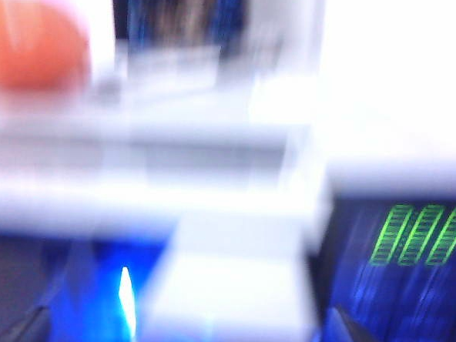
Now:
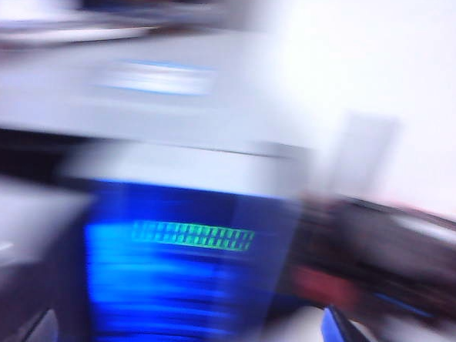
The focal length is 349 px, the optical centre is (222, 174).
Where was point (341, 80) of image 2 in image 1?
[433, 91]
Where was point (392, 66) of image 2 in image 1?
out of view
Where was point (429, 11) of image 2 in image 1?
out of view
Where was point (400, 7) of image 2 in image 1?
out of view
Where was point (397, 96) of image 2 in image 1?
out of view
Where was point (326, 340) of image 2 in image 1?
on the gripper
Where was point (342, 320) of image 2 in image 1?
on the gripper
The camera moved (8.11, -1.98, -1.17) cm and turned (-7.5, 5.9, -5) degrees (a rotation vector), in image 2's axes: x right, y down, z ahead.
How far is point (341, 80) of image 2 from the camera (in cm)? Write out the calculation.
Match in image 1: (433, 91)
Lens distortion: small
Corrected for the turn = (433, 91) rotated by (7.5, -5.9, 5) degrees = (401, 64)
Disparity in x = 401 - 341 = 60 px
Pixels from centre = 401 - 222 = 179 px
Depth = (focal length * move right - pixels from centre * move ahead) / disparity = (349 * 8.11 - 179 * (-1.17)) / 60 = (2830.39 - (-209.43)) / 60 = 3039.82 / 60 = 50.7 cm
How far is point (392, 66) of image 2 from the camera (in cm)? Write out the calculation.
Match in image 1: out of view, so can't triangulate
Estimated depth ≈ 49.7 cm
